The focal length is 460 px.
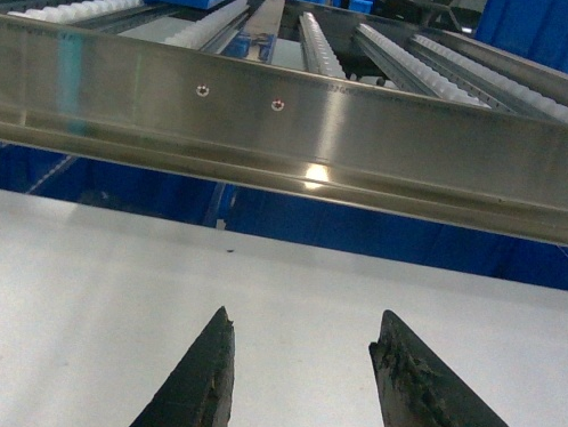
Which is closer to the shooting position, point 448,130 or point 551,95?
point 448,130

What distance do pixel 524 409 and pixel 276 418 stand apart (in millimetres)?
204

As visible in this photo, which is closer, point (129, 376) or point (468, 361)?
point (129, 376)

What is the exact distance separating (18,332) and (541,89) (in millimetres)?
804

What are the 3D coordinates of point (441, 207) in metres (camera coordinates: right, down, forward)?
(0.133, -0.005, 0.391)

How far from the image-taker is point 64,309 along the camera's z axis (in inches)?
13.64

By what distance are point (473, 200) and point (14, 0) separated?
68.9cm

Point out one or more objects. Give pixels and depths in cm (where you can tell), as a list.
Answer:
- steel beam (347, 143)
- white tabletop (61, 313): 34.3 cm

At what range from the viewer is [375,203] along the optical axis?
0.391 m

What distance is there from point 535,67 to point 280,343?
27.19 inches

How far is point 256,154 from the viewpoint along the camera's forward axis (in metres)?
0.366

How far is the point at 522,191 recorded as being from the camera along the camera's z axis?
15.04 inches

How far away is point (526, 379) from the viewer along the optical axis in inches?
15.43

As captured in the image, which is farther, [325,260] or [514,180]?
[325,260]

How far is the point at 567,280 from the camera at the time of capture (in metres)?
0.757

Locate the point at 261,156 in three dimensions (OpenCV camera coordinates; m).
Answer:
(-0.018, -0.045, 0.367)

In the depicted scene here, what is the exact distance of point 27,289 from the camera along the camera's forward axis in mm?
354

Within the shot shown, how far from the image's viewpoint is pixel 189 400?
0.070 metres
